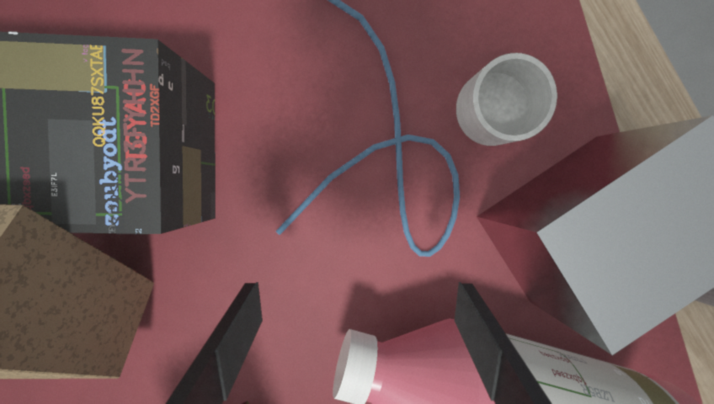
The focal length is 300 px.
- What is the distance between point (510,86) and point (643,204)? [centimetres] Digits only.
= 8.6
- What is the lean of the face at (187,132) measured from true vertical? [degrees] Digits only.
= 0
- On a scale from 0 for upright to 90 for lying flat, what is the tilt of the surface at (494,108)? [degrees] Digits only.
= 90
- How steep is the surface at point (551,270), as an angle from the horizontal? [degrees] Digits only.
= 90
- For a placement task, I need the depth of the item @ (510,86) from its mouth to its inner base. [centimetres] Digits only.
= 1.9
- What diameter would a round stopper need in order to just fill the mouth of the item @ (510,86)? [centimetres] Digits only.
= 3.8
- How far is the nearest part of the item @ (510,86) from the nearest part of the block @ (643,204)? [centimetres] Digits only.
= 2.7
